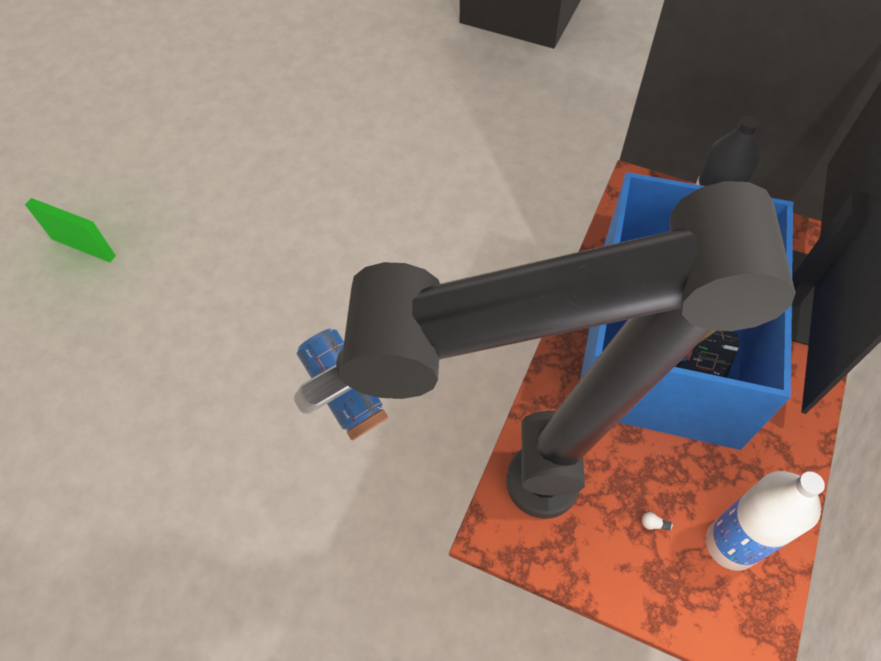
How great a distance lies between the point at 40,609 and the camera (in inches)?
80.27

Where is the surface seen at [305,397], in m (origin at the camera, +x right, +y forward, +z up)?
(-0.157, 0.837, -0.078)

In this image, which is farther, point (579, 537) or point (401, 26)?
point (401, 26)

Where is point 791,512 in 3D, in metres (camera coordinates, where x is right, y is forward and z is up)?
(0.472, 0.970, -0.244)

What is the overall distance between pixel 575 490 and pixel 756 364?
1.379 feet

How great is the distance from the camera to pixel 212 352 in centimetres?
245.6

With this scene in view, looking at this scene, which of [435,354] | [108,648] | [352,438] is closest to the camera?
[435,354]

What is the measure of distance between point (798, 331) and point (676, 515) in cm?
46.3

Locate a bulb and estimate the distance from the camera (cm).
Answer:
(655, 522), 120.2 cm

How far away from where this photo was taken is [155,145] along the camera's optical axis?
2957 millimetres

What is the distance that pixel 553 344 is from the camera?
55.38 inches

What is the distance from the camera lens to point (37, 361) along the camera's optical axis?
2447mm

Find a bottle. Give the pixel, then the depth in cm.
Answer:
(765, 519), 99.9 cm

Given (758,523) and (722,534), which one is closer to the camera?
(758,523)

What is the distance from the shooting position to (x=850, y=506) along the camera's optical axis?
1756 millimetres

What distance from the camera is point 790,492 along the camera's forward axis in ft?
3.164

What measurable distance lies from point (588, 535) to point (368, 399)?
0.513 meters

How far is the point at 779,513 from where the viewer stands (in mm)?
980

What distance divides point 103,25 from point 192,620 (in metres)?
2.741
